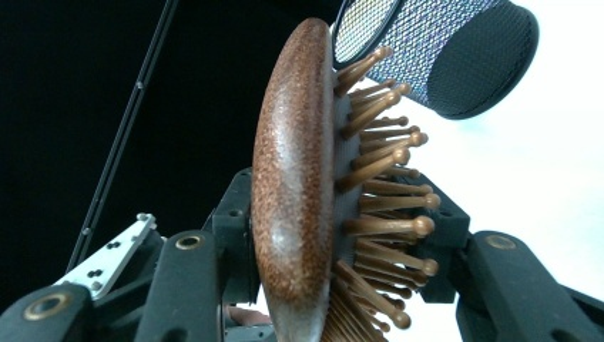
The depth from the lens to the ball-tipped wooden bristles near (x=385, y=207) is 8 centimetres.
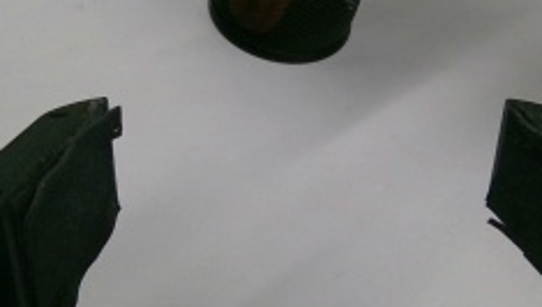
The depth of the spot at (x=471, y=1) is 33 centimetres.
